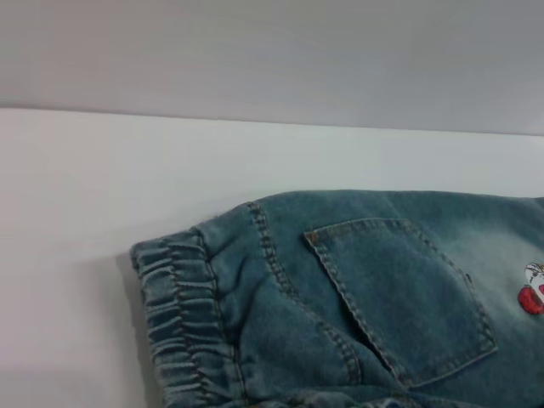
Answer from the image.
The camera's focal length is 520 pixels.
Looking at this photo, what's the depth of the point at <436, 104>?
Roughly 507 mm.
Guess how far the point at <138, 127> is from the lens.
Depth: 375 mm.
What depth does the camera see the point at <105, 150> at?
The camera is 348 mm from the point at <105, 150>.
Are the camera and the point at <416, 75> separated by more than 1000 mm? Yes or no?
No.
